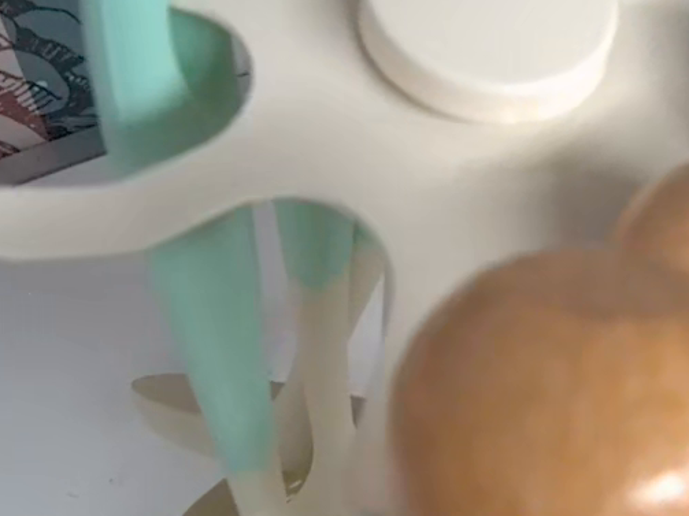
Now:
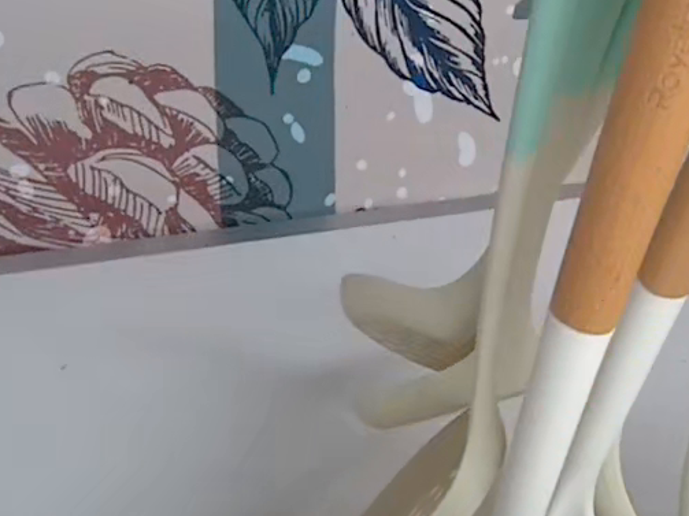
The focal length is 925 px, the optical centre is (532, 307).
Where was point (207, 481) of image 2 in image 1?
[74, 493]
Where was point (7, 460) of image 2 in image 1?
out of view
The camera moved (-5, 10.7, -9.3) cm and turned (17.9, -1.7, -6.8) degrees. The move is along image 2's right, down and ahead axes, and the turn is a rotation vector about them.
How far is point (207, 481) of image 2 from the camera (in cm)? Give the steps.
Match in image 1: (74, 493)
Lens distortion: small, but non-square pixels can throw off triangulation
Depth by eye ≈ 51.3 cm
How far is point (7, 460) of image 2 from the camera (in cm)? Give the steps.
Match in image 1: out of view, so can't triangulate
Depth by eye ≈ 49.3 cm
